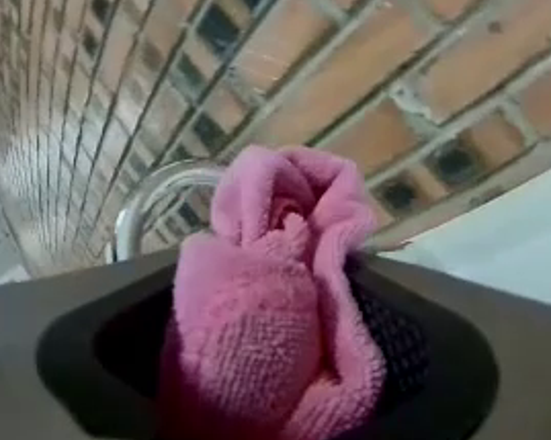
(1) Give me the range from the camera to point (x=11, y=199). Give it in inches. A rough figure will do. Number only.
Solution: 75
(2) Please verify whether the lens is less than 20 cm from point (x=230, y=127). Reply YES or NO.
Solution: NO
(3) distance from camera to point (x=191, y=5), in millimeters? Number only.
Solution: 258
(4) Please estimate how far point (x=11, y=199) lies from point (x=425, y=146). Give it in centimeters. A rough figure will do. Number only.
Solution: 261
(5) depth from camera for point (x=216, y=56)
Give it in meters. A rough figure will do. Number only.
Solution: 0.29
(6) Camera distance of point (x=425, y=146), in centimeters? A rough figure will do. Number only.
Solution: 25
